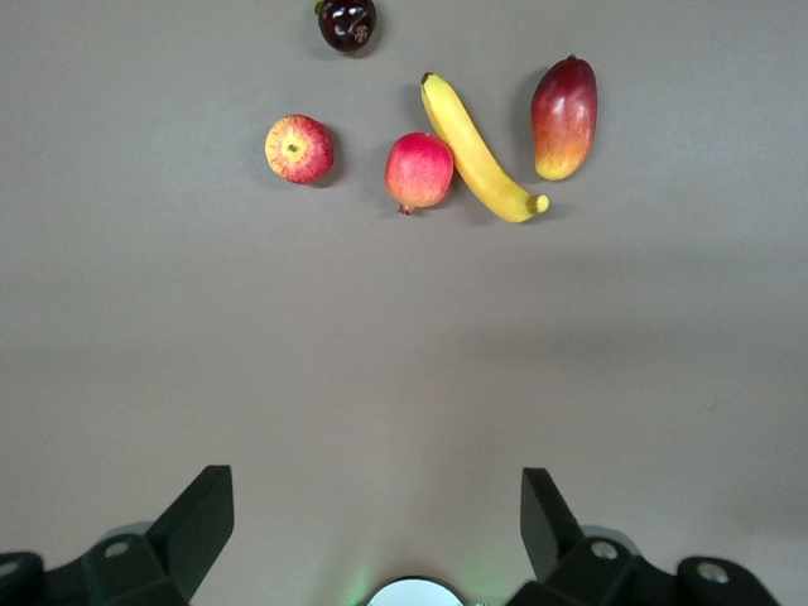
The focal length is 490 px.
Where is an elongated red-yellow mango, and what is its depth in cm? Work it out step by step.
Location: (564, 116)
Edges: (564, 59), (564, 178)
Size in the image = 178 - 59 = 119 px
Real size ≈ 11.9 cm
Distance from the camera = focal length * real size / size in the image = 490 * 11.9 / 119 = 49.0 cm
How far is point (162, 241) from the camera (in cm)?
60.5
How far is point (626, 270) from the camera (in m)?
0.583
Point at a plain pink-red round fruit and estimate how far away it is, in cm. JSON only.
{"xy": [419, 171], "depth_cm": 50.2}
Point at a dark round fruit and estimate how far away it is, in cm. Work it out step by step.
Location: (347, 23)
Edges: (318, 26), (375, 26)
Size in the image = 375 - 318 = 57 px
Real size ≈ 5.9 cm
Distance from the camera = focal length * real size / size in the image = 490 * 5.9 / 57 = 50.7 cm
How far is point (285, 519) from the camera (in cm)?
68.5
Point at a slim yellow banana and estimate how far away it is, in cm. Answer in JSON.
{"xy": [480, 150], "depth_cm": 52.8}
